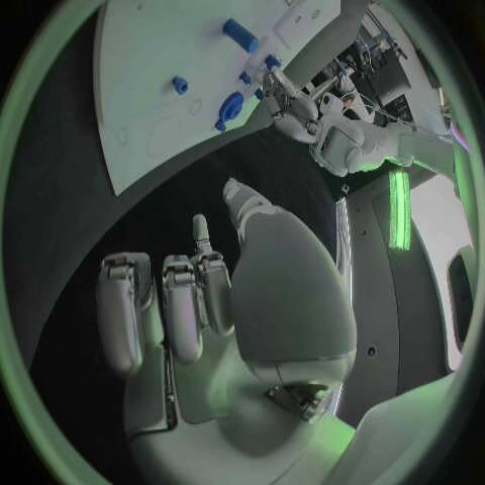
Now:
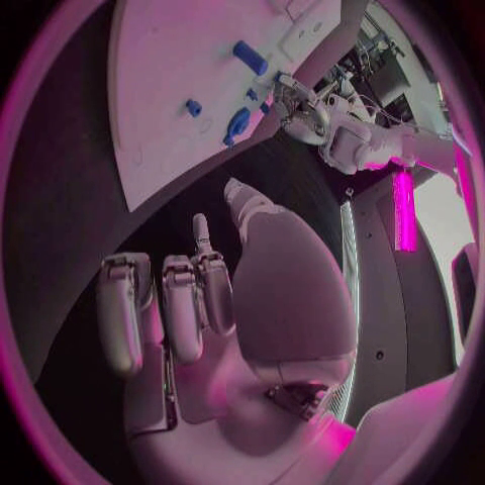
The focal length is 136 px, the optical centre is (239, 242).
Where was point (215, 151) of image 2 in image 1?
[207, 135]
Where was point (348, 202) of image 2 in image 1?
[343, 199]
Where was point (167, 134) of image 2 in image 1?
[153, 113]
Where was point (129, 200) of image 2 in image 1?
[115, 184]
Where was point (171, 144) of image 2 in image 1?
[158, 125]
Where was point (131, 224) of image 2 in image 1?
[119, 210]
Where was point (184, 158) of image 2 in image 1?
[173, 140]
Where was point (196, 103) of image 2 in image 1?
[182, 80]
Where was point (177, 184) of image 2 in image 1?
[166, 169]
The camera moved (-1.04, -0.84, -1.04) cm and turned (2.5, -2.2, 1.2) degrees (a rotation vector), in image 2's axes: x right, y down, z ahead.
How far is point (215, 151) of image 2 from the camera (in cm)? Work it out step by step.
Same point in image 1: (207, 135)
Lens distortion: too large to triangulate
Depth by eye ≈ 28.8 cm
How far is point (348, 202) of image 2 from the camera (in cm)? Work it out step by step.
Same point in image 1: (343, 199)
Lens distortion: too large to triangulate
Depth by eye ≈ 221.9 cm
